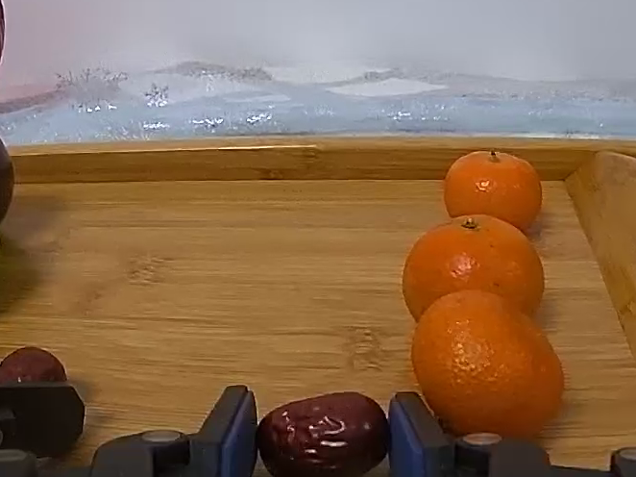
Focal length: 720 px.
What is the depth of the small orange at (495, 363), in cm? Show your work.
Real size ≈ 3.7 cm
Edge pixels: (412, 360), (561, 366)
Apparent size = √((561 − 412)² + (366 − 360)²) = 149 px
Distance = focal length × real size ÷ apparent size = 720 × 3.7 ÷ 149 = 17.9 cm
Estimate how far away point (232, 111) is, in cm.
42.2
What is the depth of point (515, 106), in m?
0.437
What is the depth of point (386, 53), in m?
0.631
